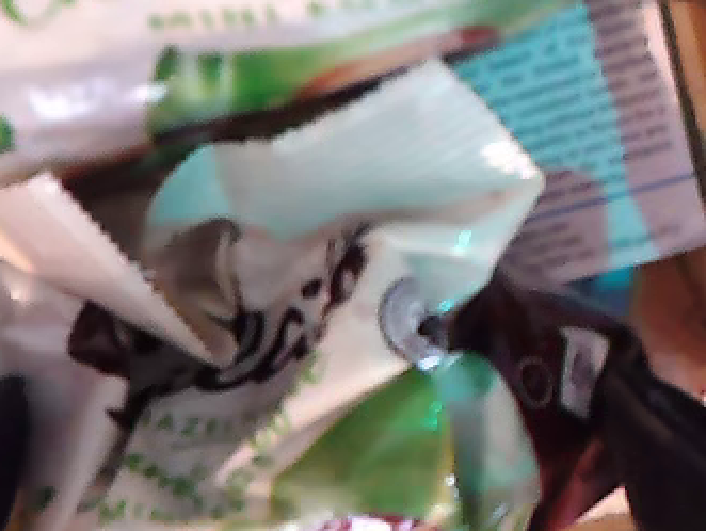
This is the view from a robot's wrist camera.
Prompt: Is it more than 5 centimetres from the camera to the crumpled egg bag at pixel [289, 395]?
Response: yes

Prompt: Distance from camera to point [199, 404]: does it exceed 5 centimetres?
Response: yes

Prompt: What's the depth of point [664, 47] in this frame (cm)?
Response: 15

Prompt: Distance of the crumpled egg bag at pixel [289, 395] relative to point [367, 382] (cm)?
Response: 1

Prompt: Please tell me the depth of point [367, 382] as seen from the camera. Report lengths in cm.
Response: 11

